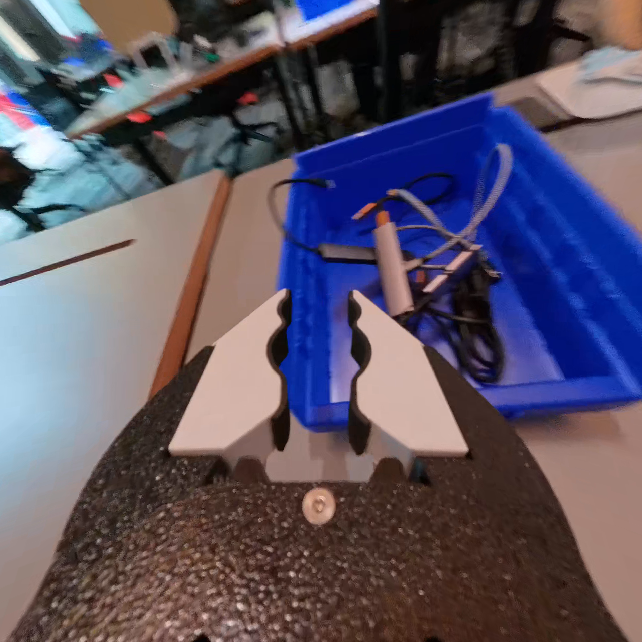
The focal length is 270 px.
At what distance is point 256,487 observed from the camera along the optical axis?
52 mm

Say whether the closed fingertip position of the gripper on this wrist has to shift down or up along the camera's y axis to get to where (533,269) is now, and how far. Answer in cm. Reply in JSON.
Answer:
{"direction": "up", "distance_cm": 2.9}

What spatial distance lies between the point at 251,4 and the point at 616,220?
325.4cm

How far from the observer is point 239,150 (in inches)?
88.62

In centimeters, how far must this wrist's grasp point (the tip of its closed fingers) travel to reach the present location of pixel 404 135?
25.4

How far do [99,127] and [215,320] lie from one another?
1.751 m

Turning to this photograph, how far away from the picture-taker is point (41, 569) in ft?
0.737

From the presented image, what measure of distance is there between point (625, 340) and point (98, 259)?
0.683 m

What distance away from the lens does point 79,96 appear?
9.555 feet

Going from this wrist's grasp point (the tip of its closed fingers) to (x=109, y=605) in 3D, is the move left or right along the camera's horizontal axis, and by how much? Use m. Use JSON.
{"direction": "left", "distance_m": 0.031}

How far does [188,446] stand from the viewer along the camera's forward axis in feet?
0.209

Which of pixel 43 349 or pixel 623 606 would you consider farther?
pixel 43 349

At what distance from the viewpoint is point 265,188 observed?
504mm

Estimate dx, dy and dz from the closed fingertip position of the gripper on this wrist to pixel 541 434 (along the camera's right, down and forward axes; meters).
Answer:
(0.160, 0.097, 0.043)

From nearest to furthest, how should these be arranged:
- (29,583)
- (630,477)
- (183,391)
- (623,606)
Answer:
(183,391) → (623,606) → (630,477) → (29,583)

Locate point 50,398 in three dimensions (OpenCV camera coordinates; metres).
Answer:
(-0.333, 0.095, 0.332)

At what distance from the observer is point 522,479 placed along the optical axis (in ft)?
0.190

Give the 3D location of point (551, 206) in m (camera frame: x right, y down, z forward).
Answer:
(0.173, -0.086, 0.202)

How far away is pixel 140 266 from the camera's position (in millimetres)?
436

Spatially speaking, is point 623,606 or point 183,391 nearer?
point 183,391

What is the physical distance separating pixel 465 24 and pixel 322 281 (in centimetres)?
360.7

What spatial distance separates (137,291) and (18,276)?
0.393 meters

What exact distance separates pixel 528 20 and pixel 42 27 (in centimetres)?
272.2

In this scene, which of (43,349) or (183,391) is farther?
(43,349)

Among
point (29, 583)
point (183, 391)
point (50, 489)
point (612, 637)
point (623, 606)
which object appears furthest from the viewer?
point (50, 489)

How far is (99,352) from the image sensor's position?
0.351 m

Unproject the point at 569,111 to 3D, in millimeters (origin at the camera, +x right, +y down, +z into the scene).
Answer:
(339, -286, 368)
